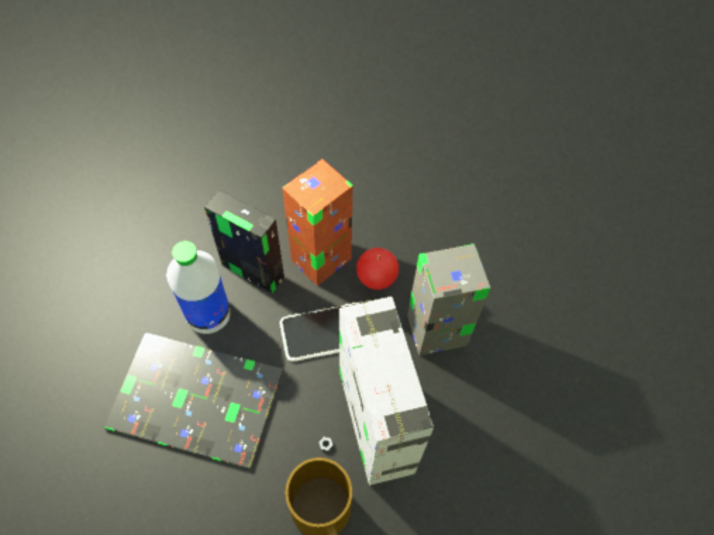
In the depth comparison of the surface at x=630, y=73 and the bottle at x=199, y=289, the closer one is the bottle at x=199, y=289.
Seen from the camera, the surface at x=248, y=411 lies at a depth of 95 centimetres.
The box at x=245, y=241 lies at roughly 95 centimetres from the camera.
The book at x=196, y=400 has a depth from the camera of 96 centimetres.
